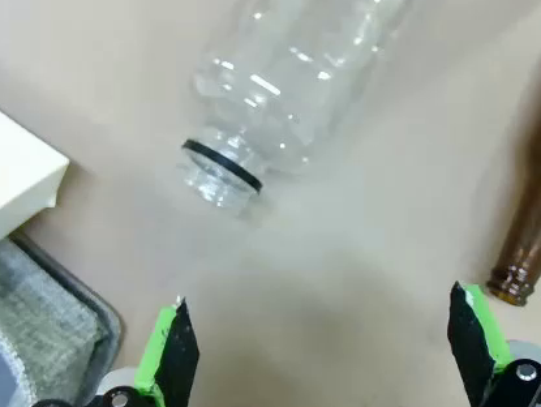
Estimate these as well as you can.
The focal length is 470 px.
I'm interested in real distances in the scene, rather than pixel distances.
Please determine how far apart the spot at (26, 3) and the spot at (86, 174) are. Answer: 121 mm
What is the depth value of the spot at (398, 376)? Answer: 248 mm
How far is the spot at (127, 291) away from the spot at (490, 232)? Answer: 208 mm
is the spot at (490, 232) further away than 100 mm from cam Answer: yes
Is the spot at (26, 3) more than 150 mm from where the picture was taken? Answer: yes
How far away does the spot at (86, 174) sit from the point where this was shot? Answer: 248 mm
How far is the spot at (503, 204) from me, looking through this camera? Answer: 259 mm
